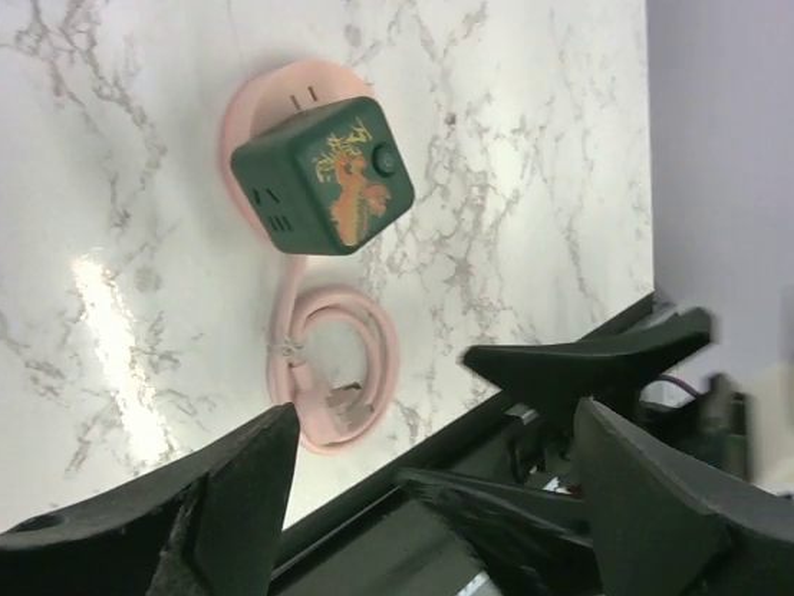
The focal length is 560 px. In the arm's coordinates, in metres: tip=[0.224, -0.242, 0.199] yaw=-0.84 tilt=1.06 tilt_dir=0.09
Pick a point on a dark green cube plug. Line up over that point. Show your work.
Dark green cube plug: pixel (325, 183)
Where the gripper would land: (157, 358)
Offset right in the picture ≈ 0.039 m
Offset up in the picture ≈ 0.079 m
Picture right, in the arm's axes = (cos(yaw), sin(yaw)) = (cos(-0.84), sin(-0.84)) = (0.667, -0.745)
Picture up, in the arm's axes = (-sin(yaw), cos(yaw)) = (0.745, 0.667)
Move = offset right × picture right + offset up × picture up = 0.039 × (0.667, -0.745) + 0.079 × (0.745, 0.667) = (0.085, 0.024) m
New position = tip + move = (0.224, -0.242) + (0.085, 0.024) = (0.309, -0.218) m
Distance to move = √(0.085² + 0.024²) = 0.088 m
Lined up to begin with (within 0.02 m)? 0.088 ≥ 0.02, so no
